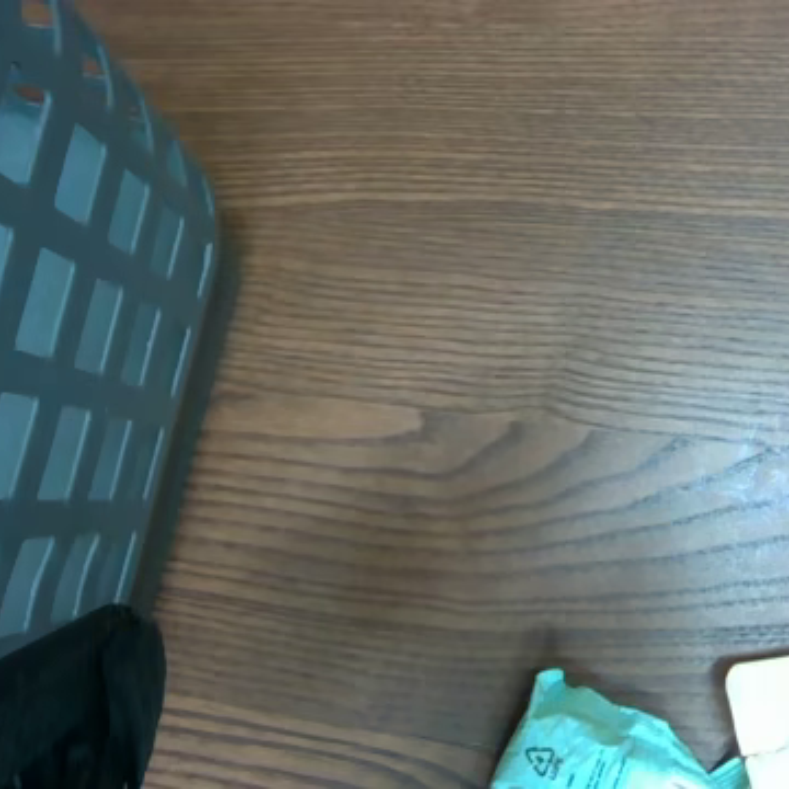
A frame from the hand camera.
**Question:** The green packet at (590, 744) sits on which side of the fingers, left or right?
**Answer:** right

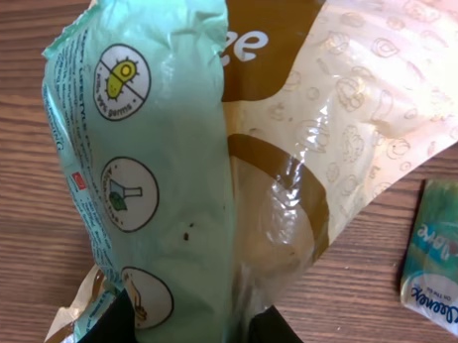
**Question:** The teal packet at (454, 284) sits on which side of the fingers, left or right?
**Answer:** right

